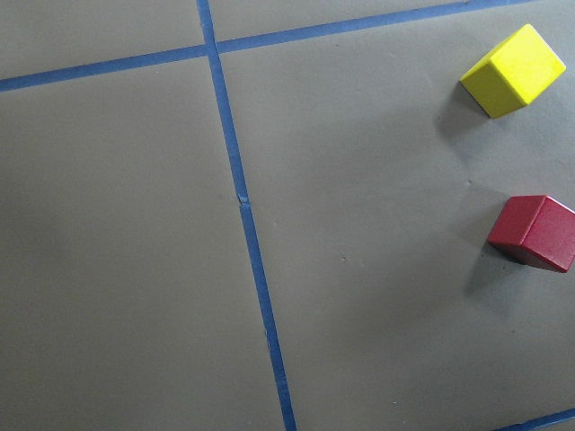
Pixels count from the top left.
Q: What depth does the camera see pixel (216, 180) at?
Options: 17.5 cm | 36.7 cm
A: 36.7 cm
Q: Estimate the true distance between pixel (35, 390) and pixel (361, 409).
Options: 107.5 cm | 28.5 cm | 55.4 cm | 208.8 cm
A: 28.5 cm
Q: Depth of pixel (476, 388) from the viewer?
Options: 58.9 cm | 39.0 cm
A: 39.0 cm
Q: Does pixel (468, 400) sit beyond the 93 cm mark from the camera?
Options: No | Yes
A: No
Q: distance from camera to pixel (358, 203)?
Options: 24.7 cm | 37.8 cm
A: 37.8 cm
